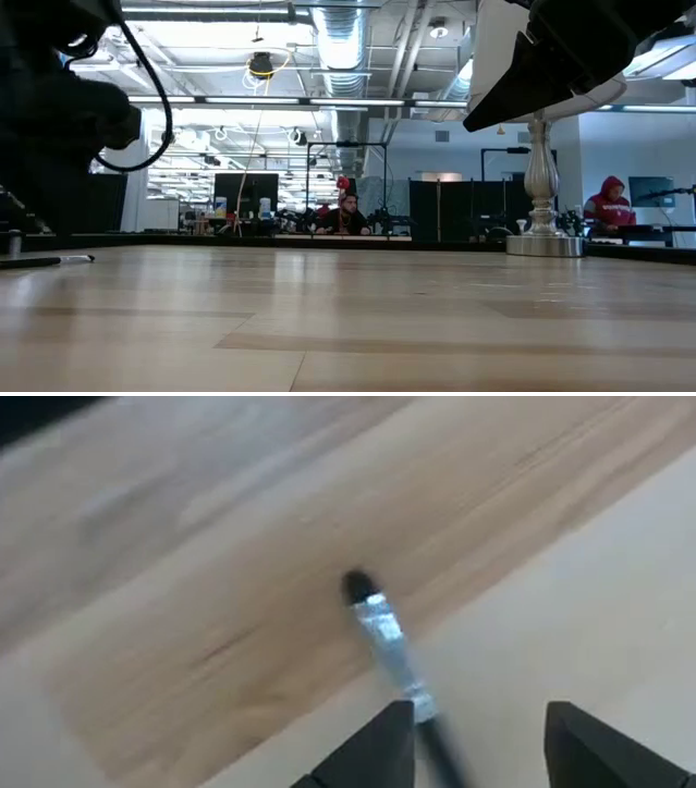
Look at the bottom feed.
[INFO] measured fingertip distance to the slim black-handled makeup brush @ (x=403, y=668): 3.0 centimeters
